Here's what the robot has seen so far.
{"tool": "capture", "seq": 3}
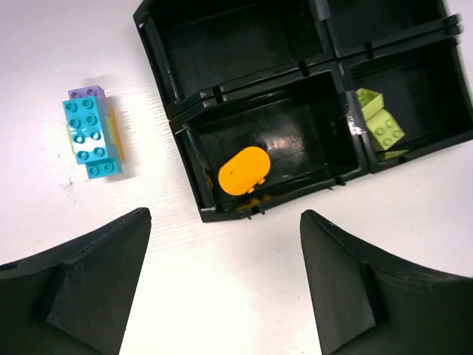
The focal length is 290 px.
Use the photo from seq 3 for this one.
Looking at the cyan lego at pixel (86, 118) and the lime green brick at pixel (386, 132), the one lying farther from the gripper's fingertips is the lime green brick.
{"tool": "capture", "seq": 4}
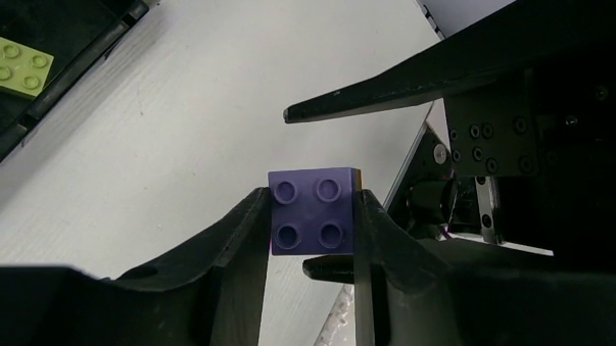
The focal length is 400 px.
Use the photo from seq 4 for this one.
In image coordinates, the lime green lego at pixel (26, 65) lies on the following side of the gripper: left.
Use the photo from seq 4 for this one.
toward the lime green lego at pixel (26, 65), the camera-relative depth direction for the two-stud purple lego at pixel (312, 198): farther
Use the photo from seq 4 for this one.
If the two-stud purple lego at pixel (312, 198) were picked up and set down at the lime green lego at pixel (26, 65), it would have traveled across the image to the left.
